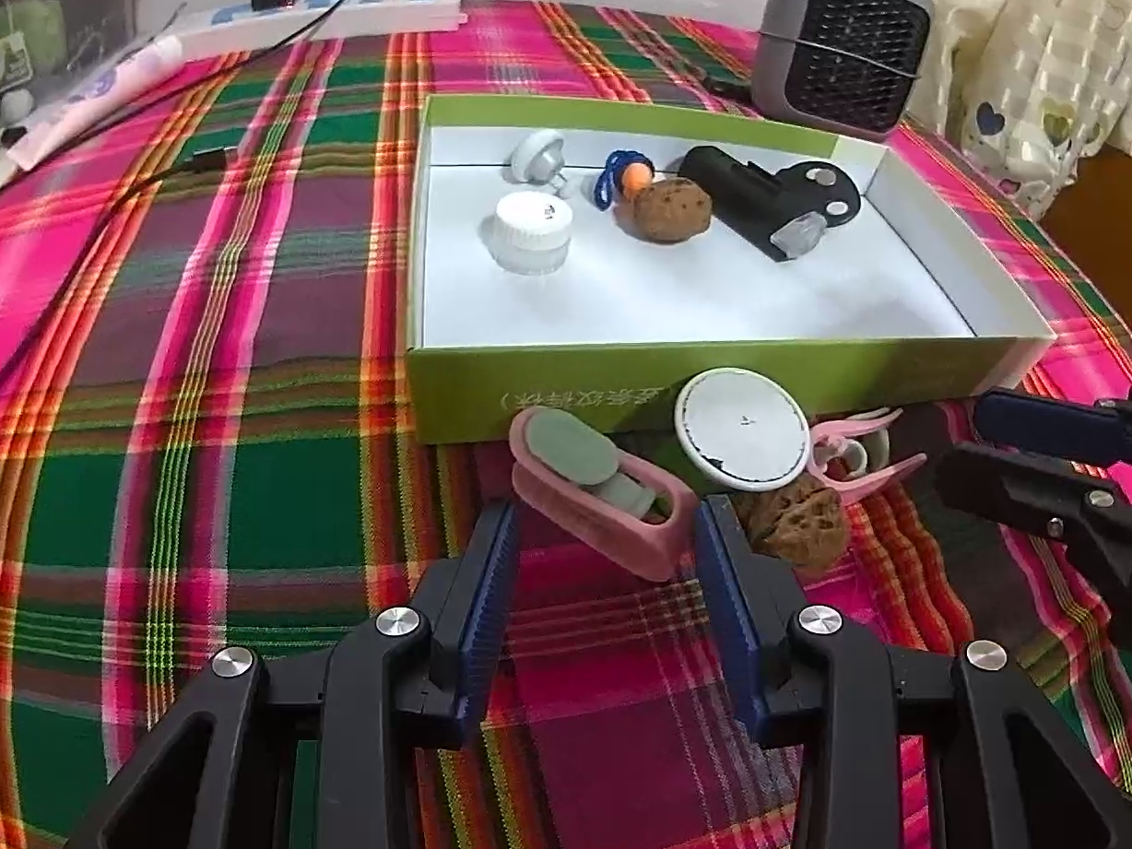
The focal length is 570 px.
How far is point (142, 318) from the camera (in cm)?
15.0
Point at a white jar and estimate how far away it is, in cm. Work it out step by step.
Pixel: (531, 235)
Edges: (486, 223), (569, 240)
Size in pixels = sqrt((569 - 486)^2 + (240 - 223)^2) = 85 px
True size: about 2.9 cm
Depth = focal length * true size / size in pixels = 570 * 2.9 / 85 = 19.4 cm
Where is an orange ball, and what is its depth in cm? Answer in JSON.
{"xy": [638, 176], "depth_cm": 21.8}
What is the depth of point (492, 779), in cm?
9.4
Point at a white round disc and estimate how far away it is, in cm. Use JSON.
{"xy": [742, 428], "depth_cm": 12.9}
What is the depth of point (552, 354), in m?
0.125
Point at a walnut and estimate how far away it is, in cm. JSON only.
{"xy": [669, 208], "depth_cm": 20.3}
